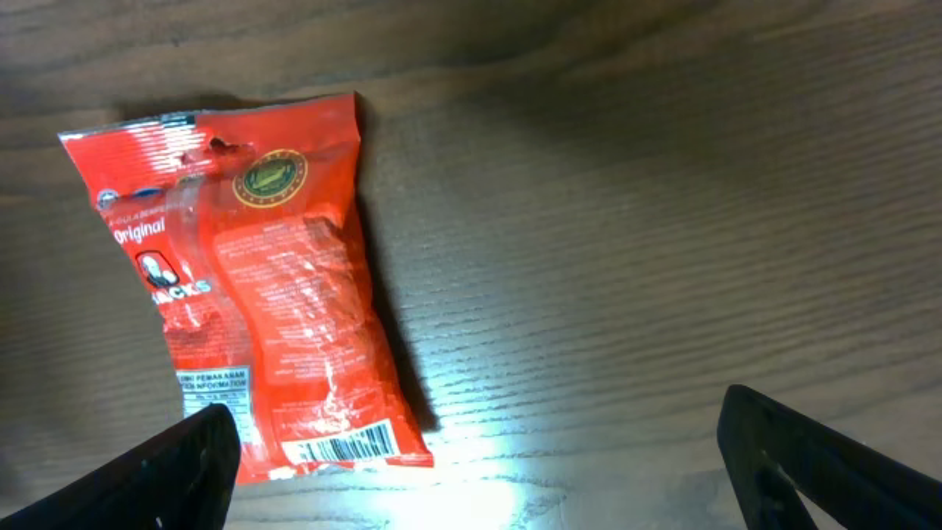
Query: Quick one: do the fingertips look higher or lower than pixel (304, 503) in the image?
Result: higher
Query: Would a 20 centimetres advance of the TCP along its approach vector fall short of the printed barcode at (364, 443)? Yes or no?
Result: no
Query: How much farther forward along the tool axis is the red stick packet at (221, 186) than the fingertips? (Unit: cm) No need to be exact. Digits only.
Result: 11
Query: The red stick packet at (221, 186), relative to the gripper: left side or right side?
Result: left
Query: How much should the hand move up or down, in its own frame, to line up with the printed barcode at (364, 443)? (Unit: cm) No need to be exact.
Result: 8 down
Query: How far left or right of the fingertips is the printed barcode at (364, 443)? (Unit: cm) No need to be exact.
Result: 4 left
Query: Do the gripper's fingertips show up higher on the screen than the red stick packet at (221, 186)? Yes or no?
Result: no
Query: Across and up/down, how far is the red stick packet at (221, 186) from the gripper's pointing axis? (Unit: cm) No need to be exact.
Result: 9 left; 2 up
